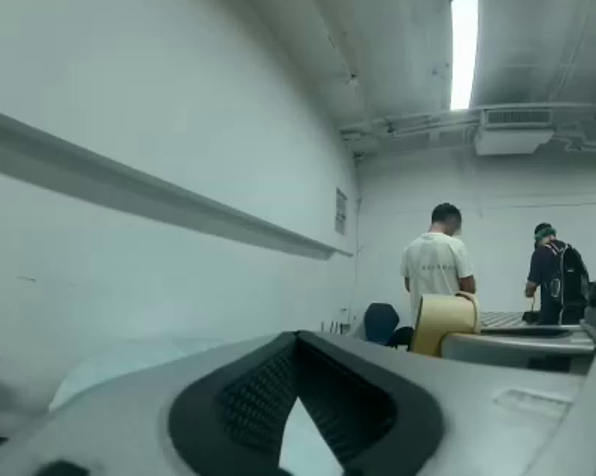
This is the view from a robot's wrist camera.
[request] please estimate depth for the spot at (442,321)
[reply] 0.16 metres
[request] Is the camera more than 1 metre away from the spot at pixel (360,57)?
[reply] Yes
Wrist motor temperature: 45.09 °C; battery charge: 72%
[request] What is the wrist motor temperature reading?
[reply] 45.09 °C
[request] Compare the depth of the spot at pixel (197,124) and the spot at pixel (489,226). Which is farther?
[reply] The spot at pixel (489,226)
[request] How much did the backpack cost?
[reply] The photo can't show what the backpack cost.
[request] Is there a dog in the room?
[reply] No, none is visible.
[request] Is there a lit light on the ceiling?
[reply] Yes, a long bright light is on overhead.
